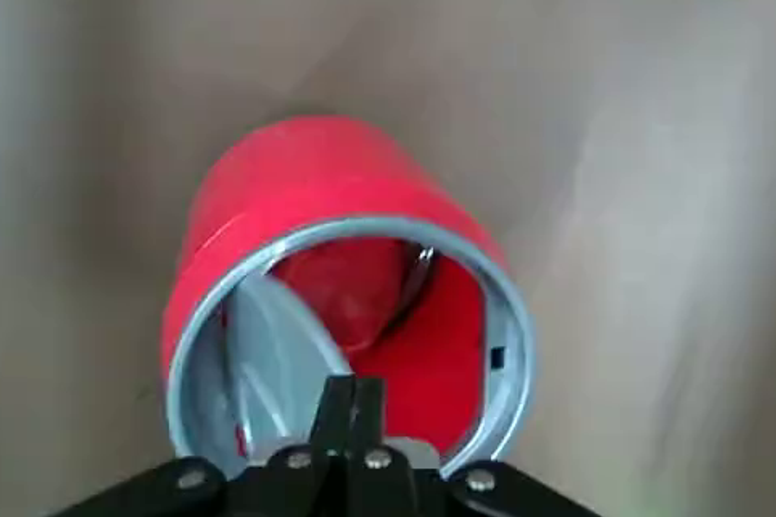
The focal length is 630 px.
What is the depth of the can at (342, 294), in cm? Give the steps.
Actual size ~ 15.4 cm
Edges: (171, 296), (518, 293)
Size in pixels = sqrt((518 - 171)**2 + (296 - 293)**2) = 347 px
Distance from the camera = focal length * actual size / size in pixels = 630 * 15.4 / 347 = 28.0 cm
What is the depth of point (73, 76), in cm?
40.6
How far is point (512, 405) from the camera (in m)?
0.30
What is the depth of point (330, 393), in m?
0.14
